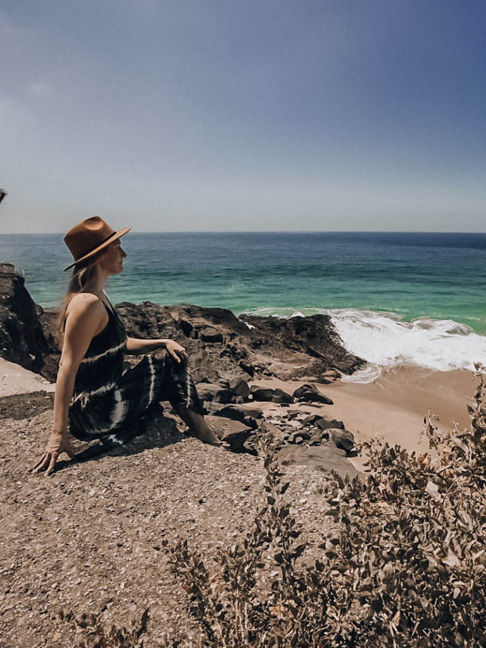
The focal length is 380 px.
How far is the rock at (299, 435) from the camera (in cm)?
538.9
